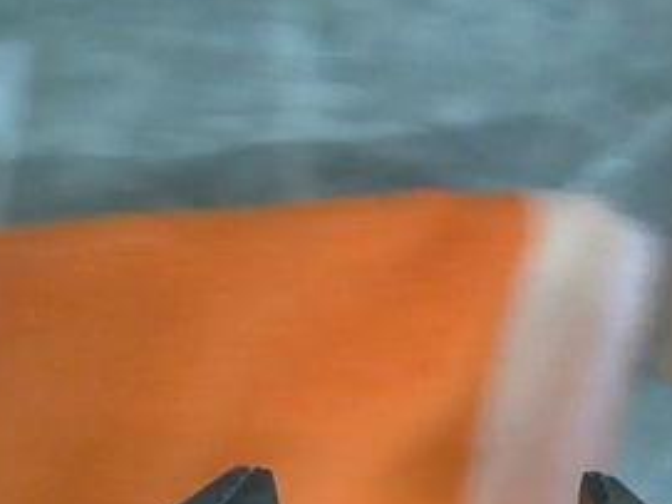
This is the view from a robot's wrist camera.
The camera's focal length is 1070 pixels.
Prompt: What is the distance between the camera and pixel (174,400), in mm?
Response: Around 267 mm.

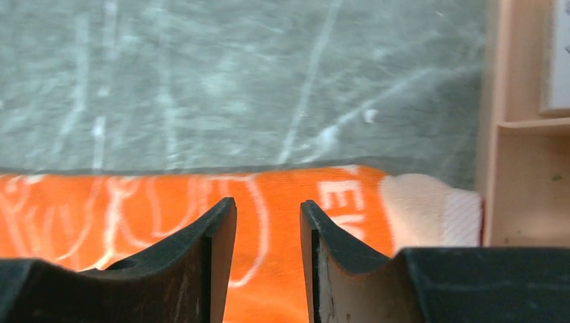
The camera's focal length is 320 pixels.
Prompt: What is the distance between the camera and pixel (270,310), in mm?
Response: Around 235 mm.

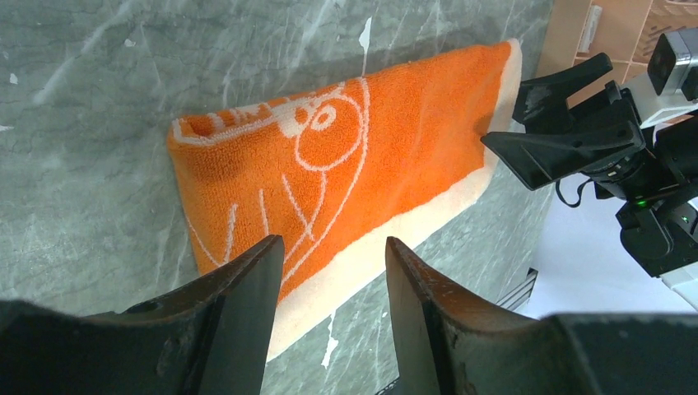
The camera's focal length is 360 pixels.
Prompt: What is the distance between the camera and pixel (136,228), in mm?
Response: Around 194 mm.

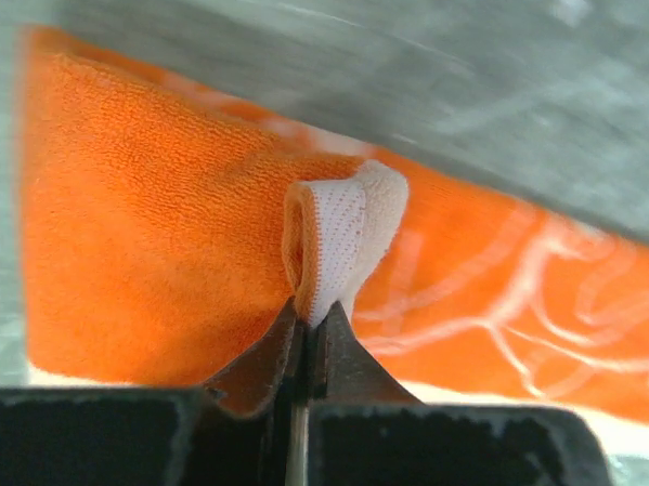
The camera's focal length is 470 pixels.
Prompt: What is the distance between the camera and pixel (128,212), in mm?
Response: Around 194 mm.

